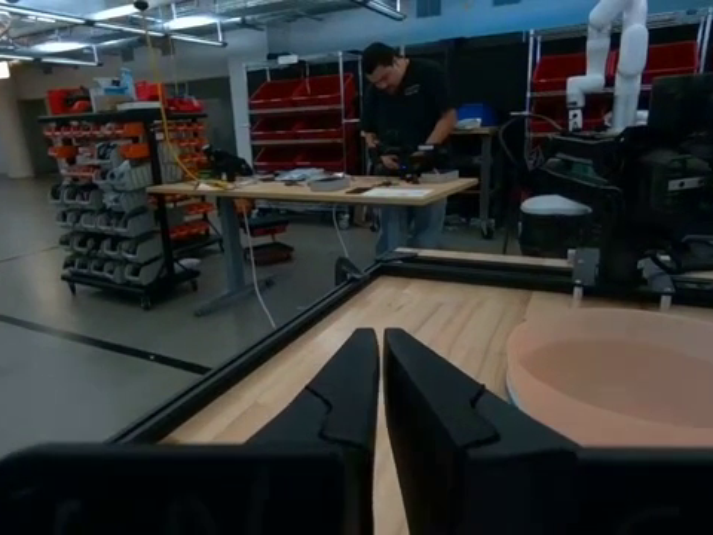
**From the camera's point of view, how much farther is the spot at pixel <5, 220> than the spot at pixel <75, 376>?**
Approx. 3.07 meters.

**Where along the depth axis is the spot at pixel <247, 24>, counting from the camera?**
Approx. 5.81 meters.

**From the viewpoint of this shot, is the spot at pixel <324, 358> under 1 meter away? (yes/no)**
Yes.

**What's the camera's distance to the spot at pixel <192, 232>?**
Approx. 4.04 meters.

